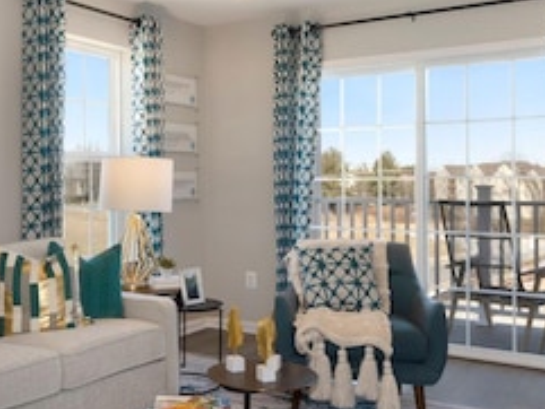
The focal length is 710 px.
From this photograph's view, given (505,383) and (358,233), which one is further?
(358,233)

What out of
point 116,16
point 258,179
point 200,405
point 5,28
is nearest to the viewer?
point 200,405

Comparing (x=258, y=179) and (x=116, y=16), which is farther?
(x=258, y=179)

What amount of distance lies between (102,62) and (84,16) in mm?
443

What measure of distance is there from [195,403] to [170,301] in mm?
1224

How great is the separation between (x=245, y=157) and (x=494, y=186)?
6.19 ft

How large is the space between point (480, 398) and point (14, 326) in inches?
105

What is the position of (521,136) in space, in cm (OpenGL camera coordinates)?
(164, 47, -512)

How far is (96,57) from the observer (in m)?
4.97

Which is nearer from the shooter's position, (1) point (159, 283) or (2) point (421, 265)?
(1) point (159, 283)

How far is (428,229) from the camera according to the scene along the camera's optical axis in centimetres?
539

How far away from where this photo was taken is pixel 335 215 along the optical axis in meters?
5.73

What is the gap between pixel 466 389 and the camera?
4.51 m

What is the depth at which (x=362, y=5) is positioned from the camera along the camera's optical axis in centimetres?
543

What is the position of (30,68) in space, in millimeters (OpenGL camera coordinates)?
(-1471, 825, -4098)

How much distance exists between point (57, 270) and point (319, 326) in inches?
55.1

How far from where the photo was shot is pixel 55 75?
414 centimetres

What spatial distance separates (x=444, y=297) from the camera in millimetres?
5395

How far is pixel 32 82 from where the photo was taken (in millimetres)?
4085

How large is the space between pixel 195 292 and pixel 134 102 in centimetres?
150

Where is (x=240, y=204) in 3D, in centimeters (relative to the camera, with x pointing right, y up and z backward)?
(-29, 0, -591)

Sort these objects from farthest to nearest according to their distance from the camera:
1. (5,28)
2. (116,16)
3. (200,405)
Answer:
(116,16) → (5,28) → (200,405)

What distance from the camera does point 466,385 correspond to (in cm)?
461
